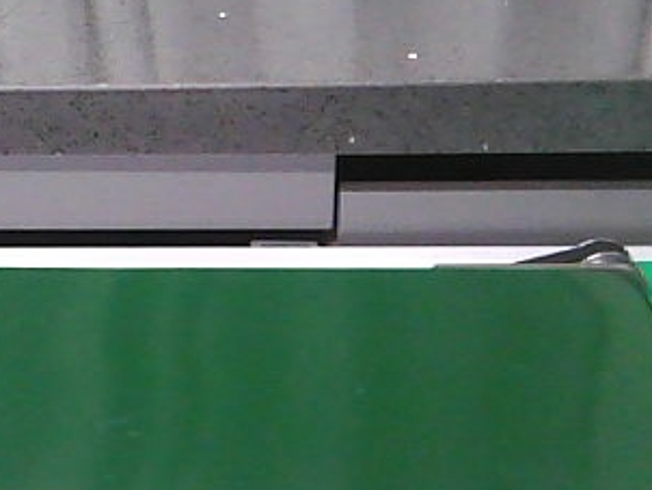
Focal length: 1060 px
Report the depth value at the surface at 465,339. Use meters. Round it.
0.38 m from the camera.

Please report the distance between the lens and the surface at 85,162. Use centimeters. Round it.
Roughly 59 cm from the viewpoint.

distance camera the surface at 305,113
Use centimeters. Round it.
It's 57 cm away.

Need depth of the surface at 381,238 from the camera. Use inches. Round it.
The surface at 381,238 sits about 25 in away.

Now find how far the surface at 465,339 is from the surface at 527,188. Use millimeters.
250 mm

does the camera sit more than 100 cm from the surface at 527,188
no

